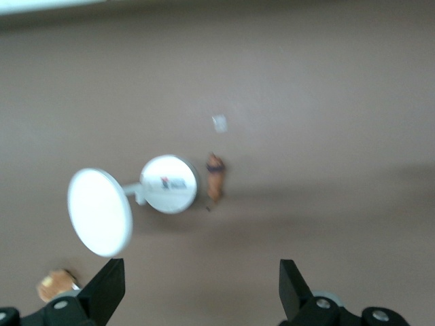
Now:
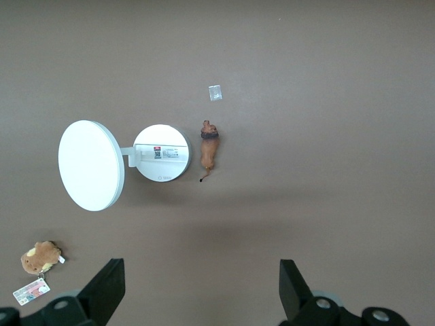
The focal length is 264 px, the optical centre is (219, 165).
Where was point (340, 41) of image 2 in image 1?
[342, 68]
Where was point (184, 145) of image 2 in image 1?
[191, 175]
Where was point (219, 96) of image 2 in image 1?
[224, 126]
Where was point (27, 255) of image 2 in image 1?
[42, 283]
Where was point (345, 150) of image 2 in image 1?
[352, 175]
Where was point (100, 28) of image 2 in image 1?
[107, 64]
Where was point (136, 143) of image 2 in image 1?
[144, 174]
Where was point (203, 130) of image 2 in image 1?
[209, 164]
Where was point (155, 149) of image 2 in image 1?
[163, 180]
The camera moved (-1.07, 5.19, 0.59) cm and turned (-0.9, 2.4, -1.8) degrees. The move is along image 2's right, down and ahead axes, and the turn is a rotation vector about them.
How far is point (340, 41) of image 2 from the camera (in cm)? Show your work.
Same point in image 1: (342, 68)
Lens distortion: small
Corrected for the turn = (342, 68) rotated by (0.9, -2.4, 1.8) degrees = (332, 69)
Disparity in y = 69 - 41 = 28 px
Pixels from centre = 69 - 165 = -96 px
Depth = (focal length · move down - pixels from centre · move ahead) / disparity = (264 · 5.19 - (-96) · 0.59) / 28 = (1370.16 - (-56.64)) / 28 = 1426.8 / 28 = 51.0 cm
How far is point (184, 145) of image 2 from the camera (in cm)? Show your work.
Same point in image 1: (191, 175)
Lens distortion: small
Corrected for the turn = (191, 175) rotated by (0.9, -2.4, 1.8) degrees = (180, 170)
Disparity in y = 170 - 145 = 25 px
Pixels from centre = 170 - 165 = 5 px
Depth = (focal length · move down - pixels from centre · move ahead) / disparity = (264 · 5.19 - 5 · 0.59) / 25 = (1370.16 - 2.95) / 25 = 1367.21 / 25 = 54.7 cm
